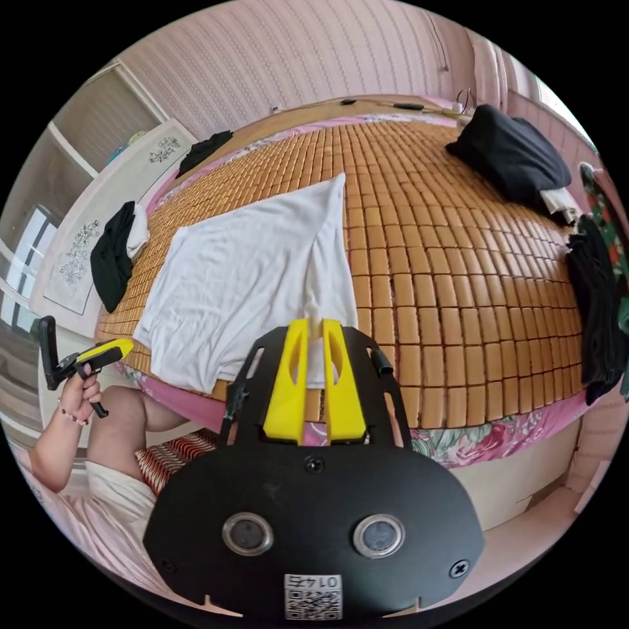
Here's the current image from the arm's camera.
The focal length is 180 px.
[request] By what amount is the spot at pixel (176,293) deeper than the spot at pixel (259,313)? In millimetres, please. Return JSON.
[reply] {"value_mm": 79}
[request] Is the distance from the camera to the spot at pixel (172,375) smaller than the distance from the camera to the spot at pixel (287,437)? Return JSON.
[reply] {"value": false}
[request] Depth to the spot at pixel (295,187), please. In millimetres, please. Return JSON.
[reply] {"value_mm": 321}
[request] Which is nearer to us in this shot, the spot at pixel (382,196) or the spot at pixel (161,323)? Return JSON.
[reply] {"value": "spot at pixel (382,196)"}
